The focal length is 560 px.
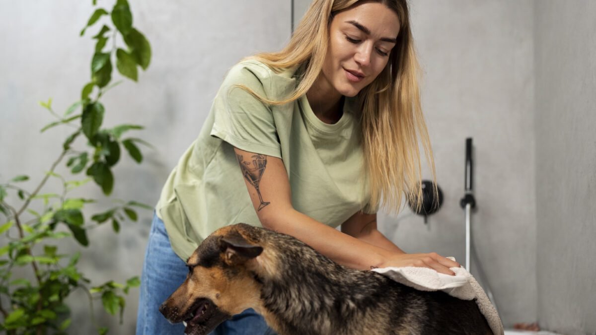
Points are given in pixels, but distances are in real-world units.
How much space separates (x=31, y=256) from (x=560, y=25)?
2779 millimetres

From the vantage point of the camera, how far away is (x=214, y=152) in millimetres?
1574

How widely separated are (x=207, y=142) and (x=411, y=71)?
62 cm

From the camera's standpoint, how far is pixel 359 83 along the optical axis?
1491 mm

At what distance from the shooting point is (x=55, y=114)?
10.3 ft

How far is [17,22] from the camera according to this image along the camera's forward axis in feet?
10.5

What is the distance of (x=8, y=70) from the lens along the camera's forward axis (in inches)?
127

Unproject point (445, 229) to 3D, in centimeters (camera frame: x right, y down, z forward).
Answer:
(79, 33, 299)

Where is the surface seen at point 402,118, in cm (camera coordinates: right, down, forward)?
(30, -14, 160)

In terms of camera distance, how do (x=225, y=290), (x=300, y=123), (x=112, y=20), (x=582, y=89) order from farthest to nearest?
(x=112, y=20) → (x=582, y=89) → (x=300, y=123) → (x=225, y=290)

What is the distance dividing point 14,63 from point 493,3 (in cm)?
268

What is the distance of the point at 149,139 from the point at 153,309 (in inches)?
68.8

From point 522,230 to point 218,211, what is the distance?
1.98 m

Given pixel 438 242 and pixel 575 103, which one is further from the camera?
pixel 438 242

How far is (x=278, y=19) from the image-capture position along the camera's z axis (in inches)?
123

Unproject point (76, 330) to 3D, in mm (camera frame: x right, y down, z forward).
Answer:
(-1317, 971, 3322)

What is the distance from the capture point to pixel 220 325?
1793mm

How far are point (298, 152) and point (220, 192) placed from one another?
25 cm

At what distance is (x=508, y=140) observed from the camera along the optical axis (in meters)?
2.92

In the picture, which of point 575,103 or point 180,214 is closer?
point 180,214

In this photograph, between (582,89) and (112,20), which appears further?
(112,20)

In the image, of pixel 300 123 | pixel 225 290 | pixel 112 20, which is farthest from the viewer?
pixel 112 20

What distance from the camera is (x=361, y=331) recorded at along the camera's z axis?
1.11 meters
